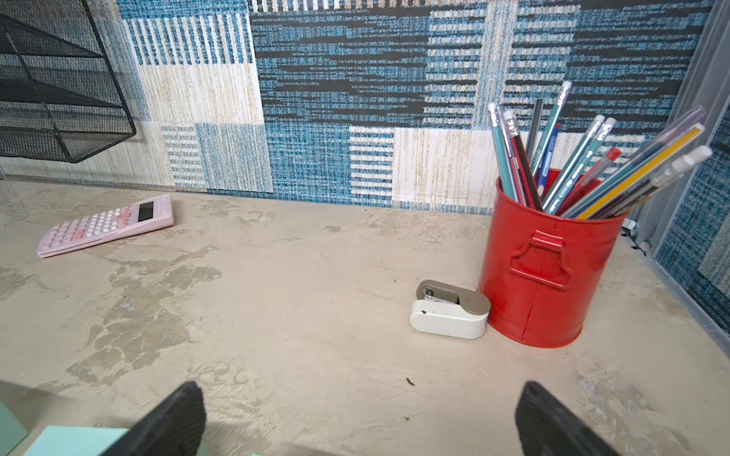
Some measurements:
Relative to the spot at (245, 344), the spot at (459, 194) is further back by 223mm.
Relative to the spot at (518, 387), the spot at (677, 279) is further back by 167mm.
The spot at (690, 102) sits 371mm from the camera.
The spot at (284, 307) appears at a camera distance of 322mm.
Seen from the camera, the spot at (21, 302) lies at a depth of 331mm.
Straight-line distance, the spot at (690, 102) to the spot at (459, 194): 276mm.
As the crow flies, the spot at (677, 279) to the spot at (284, 307) is 490mm.
